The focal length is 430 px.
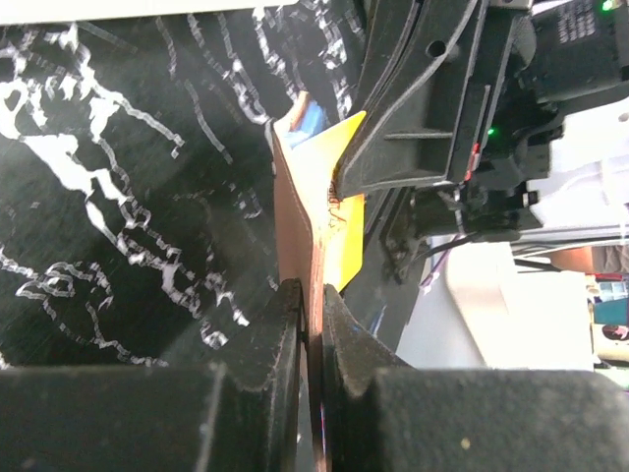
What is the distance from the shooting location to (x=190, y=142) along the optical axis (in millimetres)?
242

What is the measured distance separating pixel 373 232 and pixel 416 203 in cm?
9.9

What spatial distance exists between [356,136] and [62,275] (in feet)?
0.445

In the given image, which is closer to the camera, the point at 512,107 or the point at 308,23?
the point at 512,107

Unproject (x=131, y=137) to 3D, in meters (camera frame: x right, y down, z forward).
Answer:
(-0.091, -0.049, 0.210)

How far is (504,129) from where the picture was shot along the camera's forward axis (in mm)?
311

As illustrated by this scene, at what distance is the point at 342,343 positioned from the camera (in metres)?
0.089

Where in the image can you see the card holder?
(289, 211)

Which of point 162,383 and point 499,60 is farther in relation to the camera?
point 499,60

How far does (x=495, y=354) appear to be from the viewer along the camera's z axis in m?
0.764

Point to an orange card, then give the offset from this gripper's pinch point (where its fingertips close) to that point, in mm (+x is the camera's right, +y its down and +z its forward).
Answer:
[349,231], offset (18, -21, 49)

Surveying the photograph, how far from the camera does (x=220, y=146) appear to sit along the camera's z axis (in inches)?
10.36

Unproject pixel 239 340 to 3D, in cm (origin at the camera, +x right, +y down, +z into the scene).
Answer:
(-1.6, 2.3, 9.2)

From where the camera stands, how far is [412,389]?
1.26 inches

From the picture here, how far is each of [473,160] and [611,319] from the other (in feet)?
10.199

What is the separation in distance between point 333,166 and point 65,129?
117mm

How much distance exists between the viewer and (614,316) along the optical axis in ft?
8.797

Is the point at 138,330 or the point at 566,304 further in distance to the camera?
the point at 566,304

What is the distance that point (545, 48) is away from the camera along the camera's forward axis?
0.250 metres
